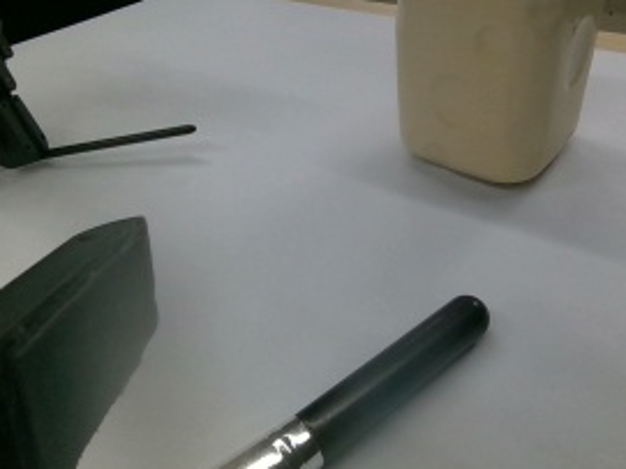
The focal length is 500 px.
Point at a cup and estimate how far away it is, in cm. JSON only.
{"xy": [495, 51], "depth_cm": 21.4}
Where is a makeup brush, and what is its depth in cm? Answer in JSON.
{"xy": [370, 386], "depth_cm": 16.0}
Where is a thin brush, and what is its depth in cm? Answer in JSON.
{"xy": [118, 142], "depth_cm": 31.3}
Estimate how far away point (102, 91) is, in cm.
40.8
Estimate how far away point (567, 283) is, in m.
0.204
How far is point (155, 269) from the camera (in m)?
0.232
